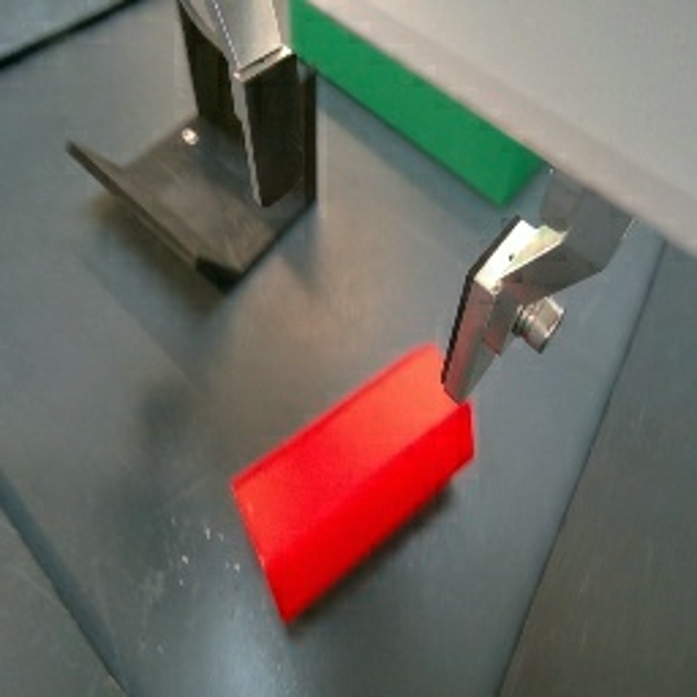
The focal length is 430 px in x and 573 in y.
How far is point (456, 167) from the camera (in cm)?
32.0
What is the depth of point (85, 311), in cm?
25.4
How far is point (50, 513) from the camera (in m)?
0.201
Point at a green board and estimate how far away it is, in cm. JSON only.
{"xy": [491, 164], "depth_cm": 29.7}
